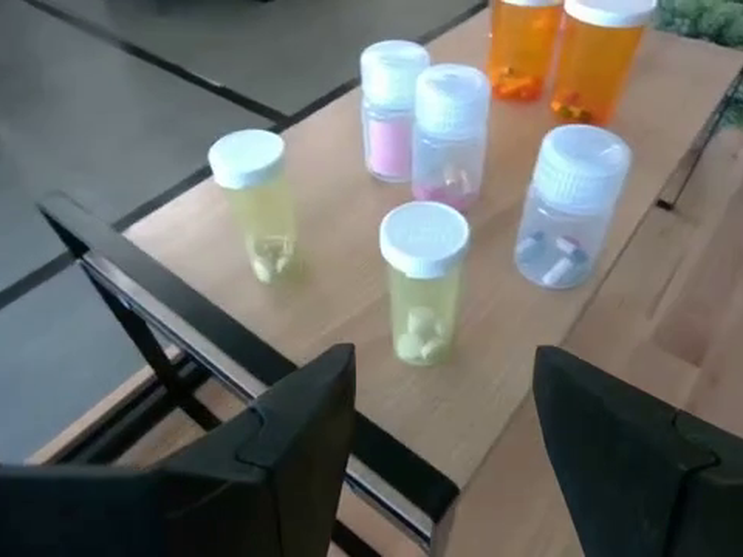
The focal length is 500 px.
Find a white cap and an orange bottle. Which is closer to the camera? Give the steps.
White cap: pixel (424, 232), depth ≈ 15.0 cm
Orange bottle: pixel (531, 44), depth ≈ 28.9 cm
Depths: 15.0 < 28.9
Closer to the camera: white cap
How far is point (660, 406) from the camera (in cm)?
7.6
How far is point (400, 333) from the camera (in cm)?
17.9
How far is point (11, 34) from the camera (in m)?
2.72
